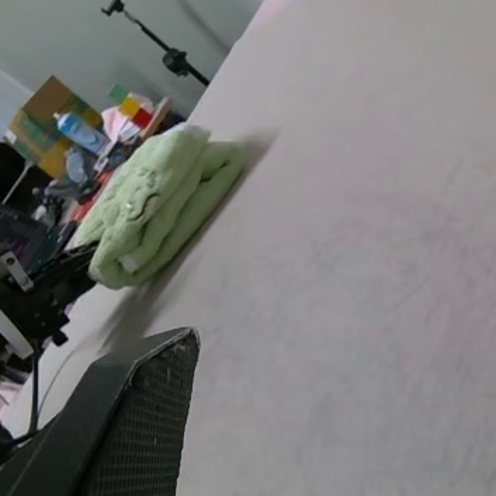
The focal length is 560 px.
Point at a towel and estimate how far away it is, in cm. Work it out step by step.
Position in the image: (165, 191)
Opposite edges: (94, 277), (207, 140)
Apparent size = √((207 - 94)² + (277 - 140)²) = 178 px
True size ≈ 14.3 cm
Depth = focal length × true size / apparent size = 560 × 14.3 / 178 = 45.0 cm
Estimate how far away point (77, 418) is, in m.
0.066
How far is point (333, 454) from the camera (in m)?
0.201
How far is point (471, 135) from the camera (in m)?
0.240
